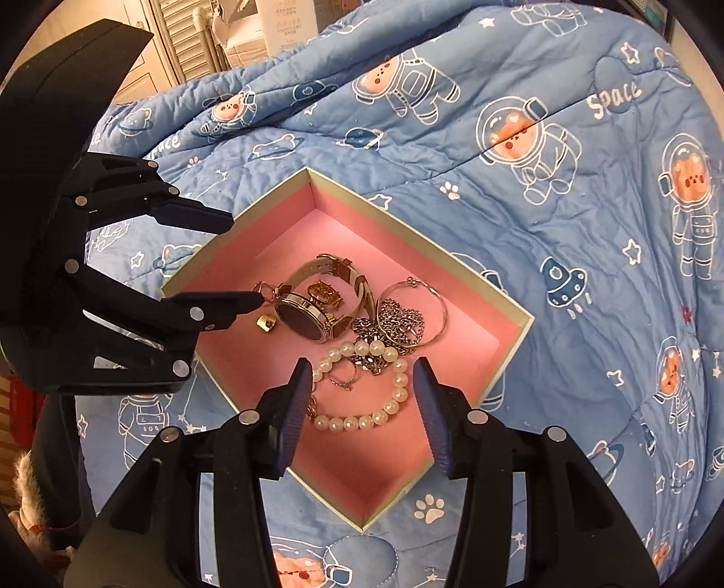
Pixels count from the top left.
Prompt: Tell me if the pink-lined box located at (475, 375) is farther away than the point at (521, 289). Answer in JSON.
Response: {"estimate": false}

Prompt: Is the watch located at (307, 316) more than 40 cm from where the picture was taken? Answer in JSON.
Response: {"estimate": false}

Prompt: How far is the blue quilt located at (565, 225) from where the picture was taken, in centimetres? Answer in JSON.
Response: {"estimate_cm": 20.1}

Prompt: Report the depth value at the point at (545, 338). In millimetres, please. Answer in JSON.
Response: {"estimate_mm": 179}

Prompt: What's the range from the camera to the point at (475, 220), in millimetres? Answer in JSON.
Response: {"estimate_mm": 229}

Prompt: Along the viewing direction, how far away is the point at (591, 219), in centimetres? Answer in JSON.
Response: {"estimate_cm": 18.6}

